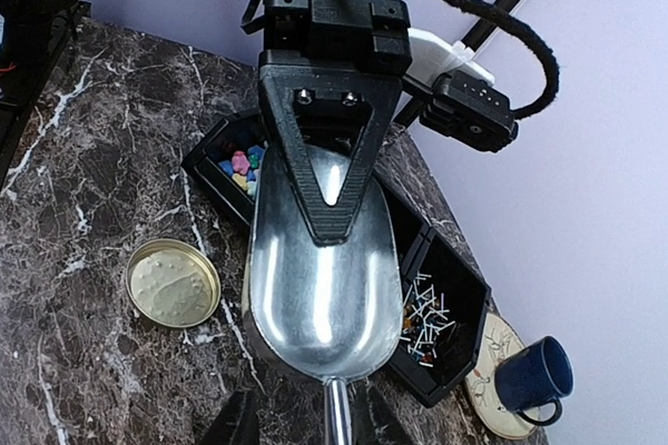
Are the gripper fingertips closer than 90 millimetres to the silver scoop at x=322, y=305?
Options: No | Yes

Yes

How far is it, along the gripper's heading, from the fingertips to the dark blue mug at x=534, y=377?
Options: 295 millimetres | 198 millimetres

198 millimetres

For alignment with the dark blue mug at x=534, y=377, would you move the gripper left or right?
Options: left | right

right

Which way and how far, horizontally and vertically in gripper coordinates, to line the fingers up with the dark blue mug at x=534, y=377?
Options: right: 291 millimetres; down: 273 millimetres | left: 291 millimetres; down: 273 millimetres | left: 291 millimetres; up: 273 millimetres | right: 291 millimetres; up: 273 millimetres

right: 291 millimetres; down: 273 millimetres

